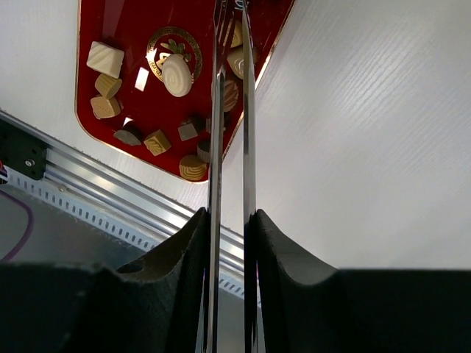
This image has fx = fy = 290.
Relative to my fingers, the red tray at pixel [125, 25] is on my left.
The approach depth from the fingertips to the red tray is about 18.9 cm.
